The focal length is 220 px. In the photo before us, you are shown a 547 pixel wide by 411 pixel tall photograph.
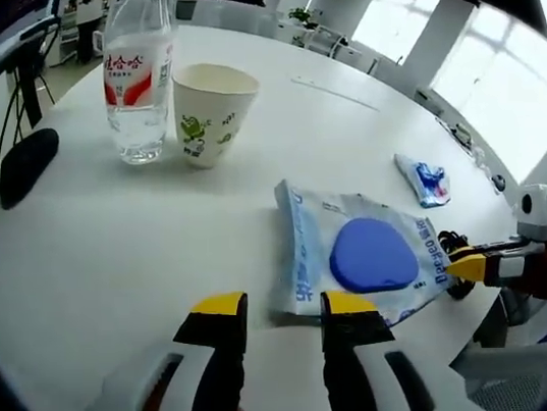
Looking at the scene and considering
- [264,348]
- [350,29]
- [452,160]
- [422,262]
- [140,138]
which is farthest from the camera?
[350,29]

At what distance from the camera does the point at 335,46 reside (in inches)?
102.43

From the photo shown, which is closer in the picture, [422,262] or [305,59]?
[422,262]

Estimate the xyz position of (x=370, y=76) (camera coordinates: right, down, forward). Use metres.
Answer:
(0.524, -0.703, 0.941)

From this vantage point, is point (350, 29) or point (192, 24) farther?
point (350, 29)

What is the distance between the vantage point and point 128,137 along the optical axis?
14.3 centimetres

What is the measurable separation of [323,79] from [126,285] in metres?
0.629

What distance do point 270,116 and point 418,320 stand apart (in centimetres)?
31.5

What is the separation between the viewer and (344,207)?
8.22 inches

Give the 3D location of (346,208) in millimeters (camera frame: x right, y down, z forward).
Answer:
(74, 3, 209)

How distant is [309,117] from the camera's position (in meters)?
0.327

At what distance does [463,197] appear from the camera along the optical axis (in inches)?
15.88

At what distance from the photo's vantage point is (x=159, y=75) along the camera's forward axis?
11.7cm

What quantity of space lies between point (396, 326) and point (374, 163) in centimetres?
24.0

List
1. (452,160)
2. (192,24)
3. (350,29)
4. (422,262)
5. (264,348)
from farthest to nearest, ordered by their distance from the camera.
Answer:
(350,29), (192,24), (452,160), (422,262), (264,348)

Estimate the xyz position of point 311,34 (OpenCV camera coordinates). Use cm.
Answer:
(54.1, -261.1, 248.8)

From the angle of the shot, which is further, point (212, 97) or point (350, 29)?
point (350, 29)

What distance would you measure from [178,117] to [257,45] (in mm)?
659

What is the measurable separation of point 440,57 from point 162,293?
138.15 inches

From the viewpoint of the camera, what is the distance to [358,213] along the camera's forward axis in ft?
0.690

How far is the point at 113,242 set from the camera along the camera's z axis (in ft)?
0.409

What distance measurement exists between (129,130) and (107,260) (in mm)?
101

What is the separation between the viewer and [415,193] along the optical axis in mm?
297
